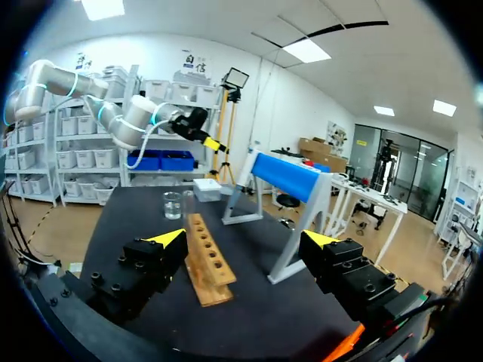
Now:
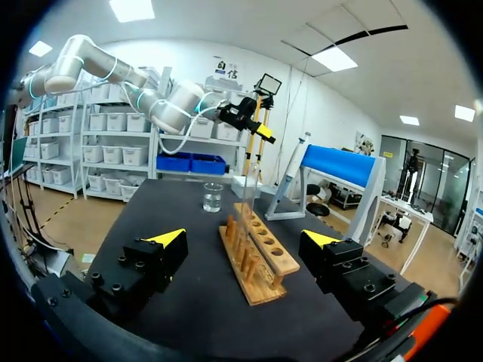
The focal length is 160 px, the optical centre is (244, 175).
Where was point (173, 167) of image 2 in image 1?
[144, 166]
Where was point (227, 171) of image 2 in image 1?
[196, 167]
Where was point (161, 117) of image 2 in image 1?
[118, 134]
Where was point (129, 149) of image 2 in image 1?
[100, 152]
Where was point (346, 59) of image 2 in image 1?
[319, 52]
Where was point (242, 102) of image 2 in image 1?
[192, 113]
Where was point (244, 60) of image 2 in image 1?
[212, 53]
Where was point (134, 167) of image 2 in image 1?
[107, 170]
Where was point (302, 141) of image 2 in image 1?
[250, 151]
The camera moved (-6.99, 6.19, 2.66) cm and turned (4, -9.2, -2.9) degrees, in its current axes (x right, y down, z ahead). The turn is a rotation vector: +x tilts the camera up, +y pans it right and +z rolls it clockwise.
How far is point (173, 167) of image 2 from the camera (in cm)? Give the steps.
In image 1: (144, 166)
Lens distortion: too large to triangulate
Depth by eye ≈ 173.3 cm
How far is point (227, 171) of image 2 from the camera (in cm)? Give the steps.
In image 1: (196, 167)
Lens distortion: small
Without the rotation = (196, 167) rotated by (-4, 9.2, 2.9) degrees = (223, 177)
Shift in y = 177 - 171 = 6 px, too small to triangulate
Depth by eye ≈ 206.1 cm
